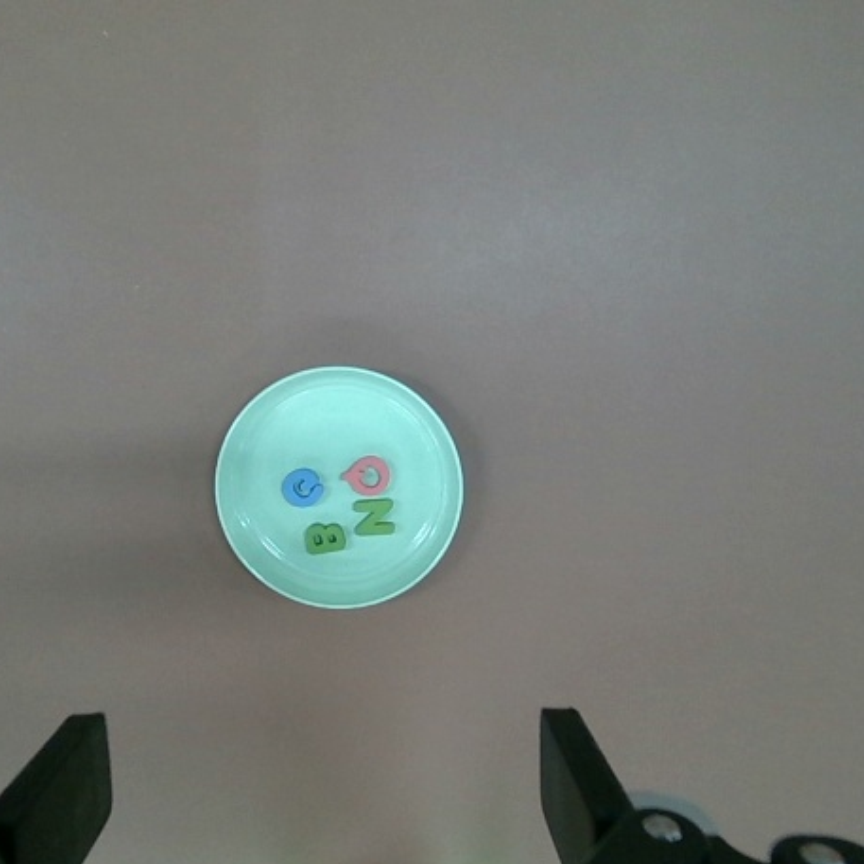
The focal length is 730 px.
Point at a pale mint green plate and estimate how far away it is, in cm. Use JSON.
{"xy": [333, 537], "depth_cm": 61.0}
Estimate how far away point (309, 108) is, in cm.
56.1
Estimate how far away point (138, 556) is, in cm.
62.6
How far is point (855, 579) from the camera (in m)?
0.61
